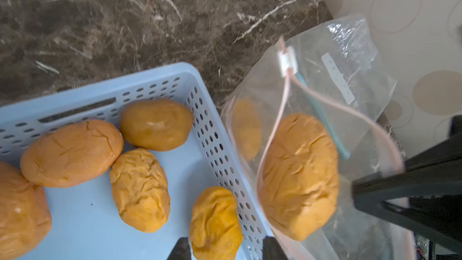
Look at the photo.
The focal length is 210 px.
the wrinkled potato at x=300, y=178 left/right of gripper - Right.
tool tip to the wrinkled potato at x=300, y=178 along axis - 2 inches.
